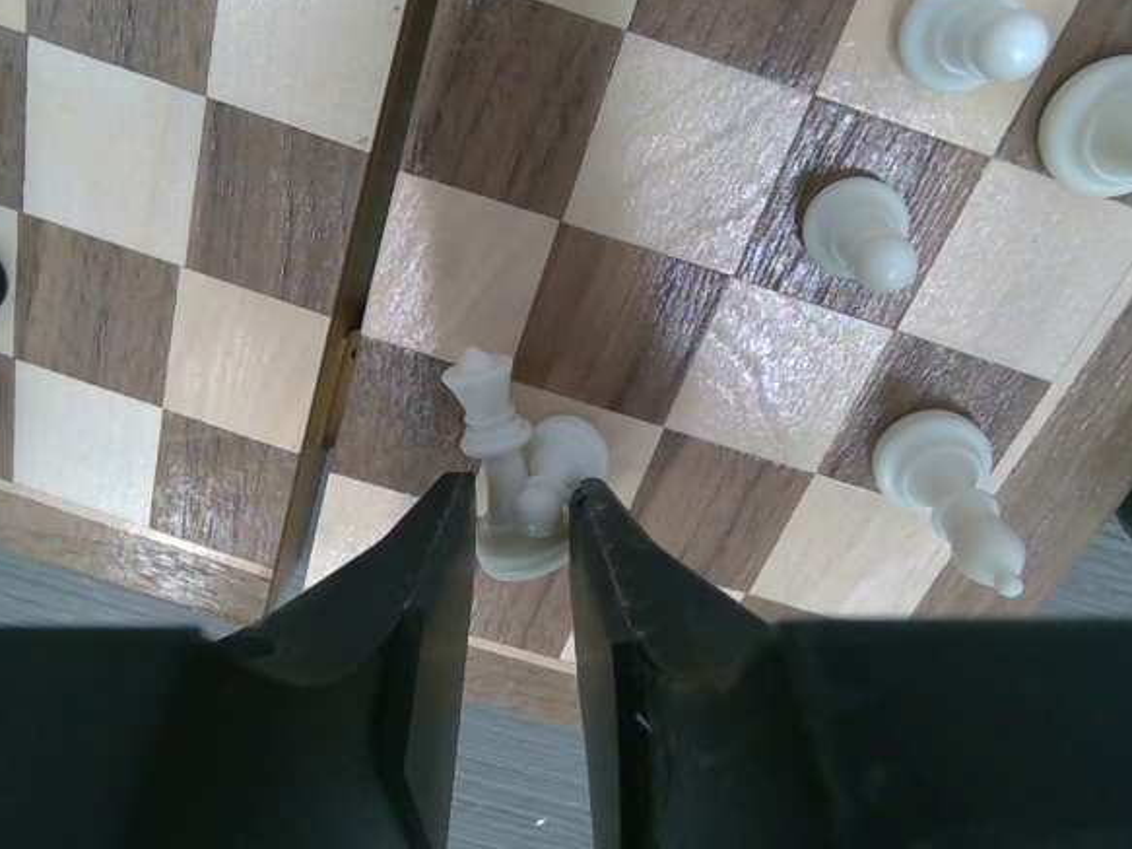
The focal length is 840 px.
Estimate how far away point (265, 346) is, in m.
0.154
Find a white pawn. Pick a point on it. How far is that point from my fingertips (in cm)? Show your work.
Where the fingertips would meet: pixel (516, 495), depth ~ 14.9 cm
White pawn: pixel (934, 459), depth ~ 14.2 cm
Forward = object depth - fingertip depth = 14.2 - 14.9 = -0.7 cm
Right of the fingertips ~ 7.1 cm
Down from the fingertips ~ -0.7 cm
Total distance = sqrt(forward**2 + right**2 + down**2) = sqrt((-0.7)**2 + 7.1**2 + (-0.7)**2) = 7.2 cm
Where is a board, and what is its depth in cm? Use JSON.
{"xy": [666, 82], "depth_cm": 12.7}
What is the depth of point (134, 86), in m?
0.135
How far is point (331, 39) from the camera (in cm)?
12.8
